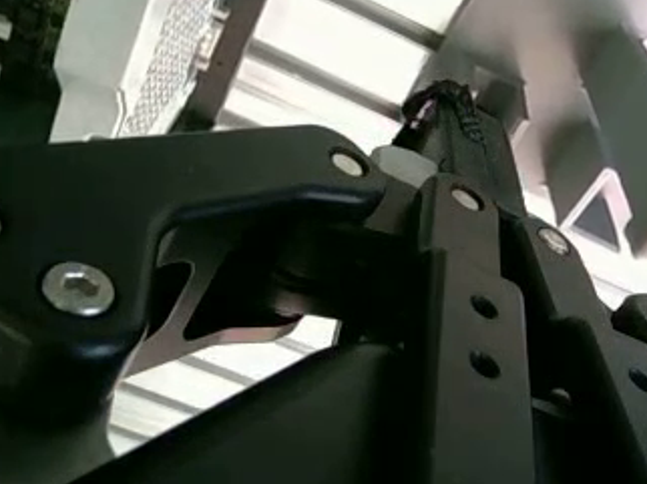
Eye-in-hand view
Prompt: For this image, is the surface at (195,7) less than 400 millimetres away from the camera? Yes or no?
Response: Yes.

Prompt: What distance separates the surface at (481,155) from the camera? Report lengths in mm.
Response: 150

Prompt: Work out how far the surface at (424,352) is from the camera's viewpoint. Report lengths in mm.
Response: 84

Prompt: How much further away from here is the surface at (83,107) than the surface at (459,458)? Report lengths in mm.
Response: 140

